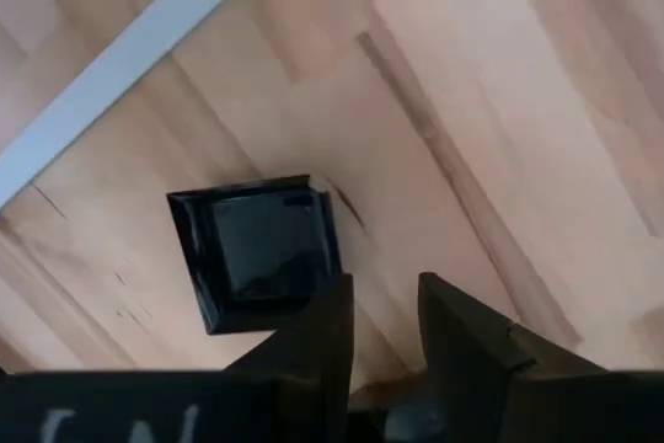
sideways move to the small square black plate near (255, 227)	Left by 4.9 cm.
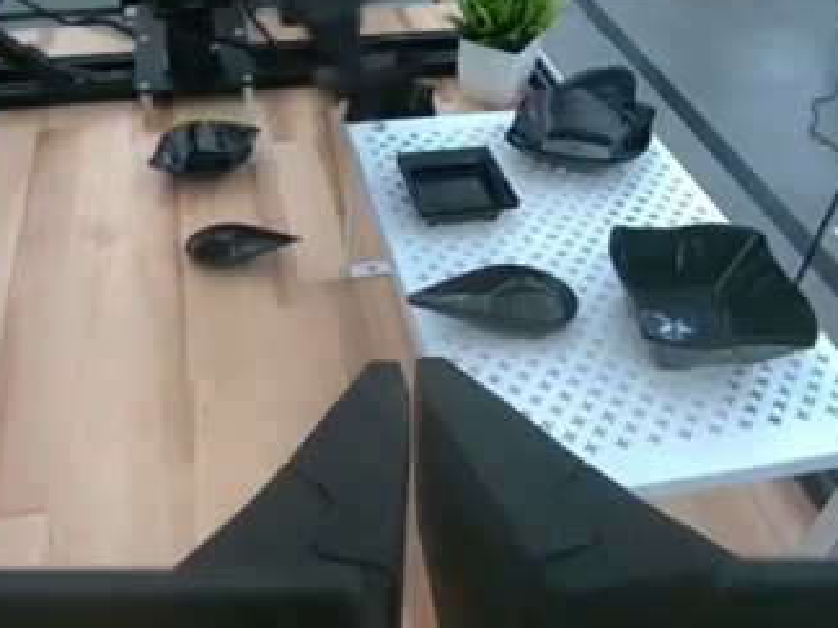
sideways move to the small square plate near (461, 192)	Right by 7.0 cm.
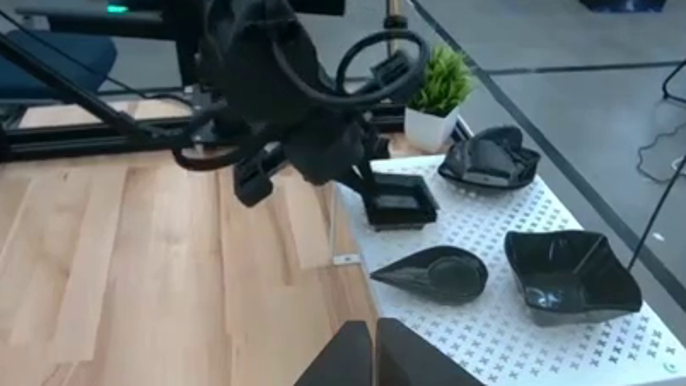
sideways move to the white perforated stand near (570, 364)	Right by 17.2 cm.
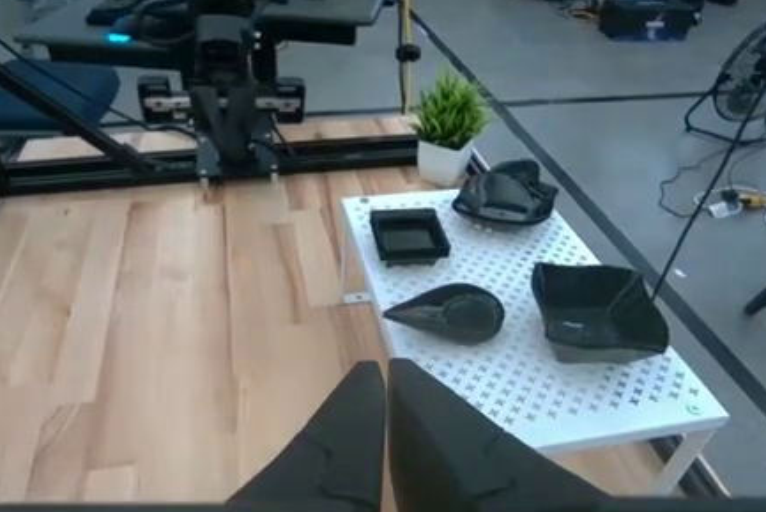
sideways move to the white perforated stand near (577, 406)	Right by 16.3 cm.
